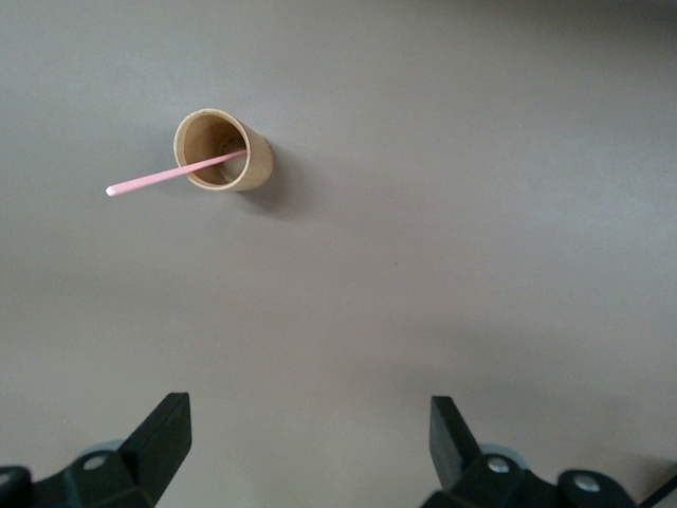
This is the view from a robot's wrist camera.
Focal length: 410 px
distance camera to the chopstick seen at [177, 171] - 41 centimetres
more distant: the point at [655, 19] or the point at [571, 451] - The point at [571, 451]
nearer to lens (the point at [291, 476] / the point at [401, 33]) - The point at [401, 33]
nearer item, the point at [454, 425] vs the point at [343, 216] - The point at [454, 425]
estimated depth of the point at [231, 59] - 53 centimetres
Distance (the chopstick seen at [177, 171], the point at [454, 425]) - 37 centimetres
